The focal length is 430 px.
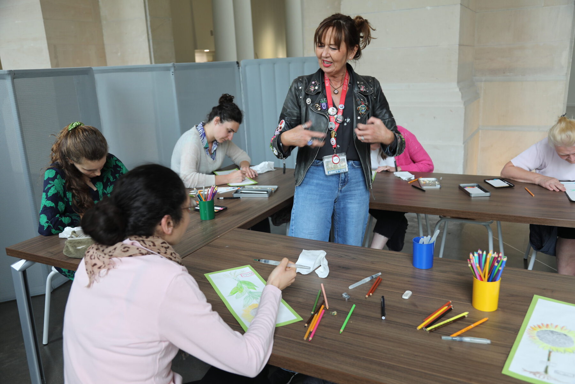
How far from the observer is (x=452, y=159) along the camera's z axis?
440 cm

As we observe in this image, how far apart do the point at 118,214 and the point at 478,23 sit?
16.8 feet

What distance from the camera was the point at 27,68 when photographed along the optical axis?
221 inches

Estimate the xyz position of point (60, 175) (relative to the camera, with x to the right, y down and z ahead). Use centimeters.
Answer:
(-111, -8, 212)

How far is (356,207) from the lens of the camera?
2033 millimetres

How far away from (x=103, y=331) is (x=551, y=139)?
2404 millimetres

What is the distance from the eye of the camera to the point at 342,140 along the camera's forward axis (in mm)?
1958

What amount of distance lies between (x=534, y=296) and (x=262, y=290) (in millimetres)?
824

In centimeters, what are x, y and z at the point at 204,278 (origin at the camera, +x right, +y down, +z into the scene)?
(-29, 30, 151)

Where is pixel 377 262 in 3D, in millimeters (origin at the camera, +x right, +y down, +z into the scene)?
(329, 259, 1579)

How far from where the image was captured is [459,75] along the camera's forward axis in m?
4.33

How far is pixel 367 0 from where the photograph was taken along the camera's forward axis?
4.44 meters

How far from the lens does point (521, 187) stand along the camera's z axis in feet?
8.19

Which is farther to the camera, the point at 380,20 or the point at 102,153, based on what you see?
the point at 380,20

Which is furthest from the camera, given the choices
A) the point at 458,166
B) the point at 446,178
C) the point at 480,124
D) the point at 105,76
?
the point at 480,124

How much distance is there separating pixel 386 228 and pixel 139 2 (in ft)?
16.3

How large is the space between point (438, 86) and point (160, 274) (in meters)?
3.97

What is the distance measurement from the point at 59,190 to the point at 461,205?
6.60 ft

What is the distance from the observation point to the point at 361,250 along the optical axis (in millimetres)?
1690

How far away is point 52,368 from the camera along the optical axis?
7.58 feet

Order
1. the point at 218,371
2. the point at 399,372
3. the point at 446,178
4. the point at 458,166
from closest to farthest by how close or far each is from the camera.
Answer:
the point at 399,372
the point at 218,371
the point at 446,178
the point at 458,166

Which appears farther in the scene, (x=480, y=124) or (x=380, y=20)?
(x=480, y=124)
